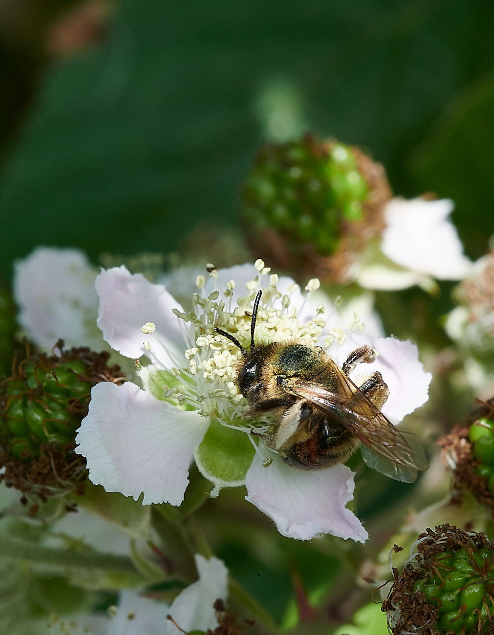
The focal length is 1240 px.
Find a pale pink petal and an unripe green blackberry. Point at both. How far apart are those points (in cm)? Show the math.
Pale pink petal: at (139, 442), depth: about 7.9 cm
Unripe green blackberry: at (313, 205), depth: about 10.2 cm
Offset in the image plane: about 2.1 cm
Depth offset = 10.2 - 7.9 = 2.3 cm
Distance = sqrt(offset in the image plane^2 + depth offset^2) = sqrt(2.1^2 + 2.3^2) = 3.1 cm
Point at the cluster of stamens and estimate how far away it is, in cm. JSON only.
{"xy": [224, 352], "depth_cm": 8.4}
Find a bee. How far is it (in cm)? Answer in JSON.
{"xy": [323, 407], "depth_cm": 7.7}
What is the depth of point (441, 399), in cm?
10.3
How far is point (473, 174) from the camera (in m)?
0.125
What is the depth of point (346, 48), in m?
0.134
